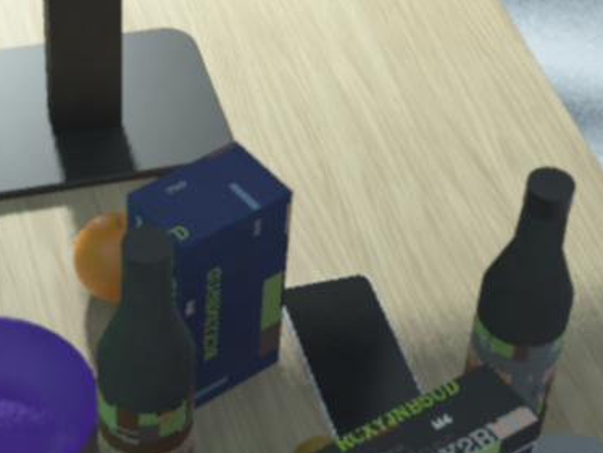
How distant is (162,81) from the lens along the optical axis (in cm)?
146.4

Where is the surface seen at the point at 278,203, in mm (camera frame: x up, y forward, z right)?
(14, 1153, -15)

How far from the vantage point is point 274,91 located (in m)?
1.480

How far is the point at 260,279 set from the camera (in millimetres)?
1193

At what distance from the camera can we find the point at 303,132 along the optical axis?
144.6cm

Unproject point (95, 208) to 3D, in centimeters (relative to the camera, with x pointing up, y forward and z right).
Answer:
(1.3, 137.0, -15.6)

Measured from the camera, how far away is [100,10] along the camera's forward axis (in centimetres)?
133.6

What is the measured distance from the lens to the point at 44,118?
142.3 cm

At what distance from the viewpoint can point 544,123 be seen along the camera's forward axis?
1.474m

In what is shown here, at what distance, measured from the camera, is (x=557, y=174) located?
3.574 feet

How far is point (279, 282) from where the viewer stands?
1.211m
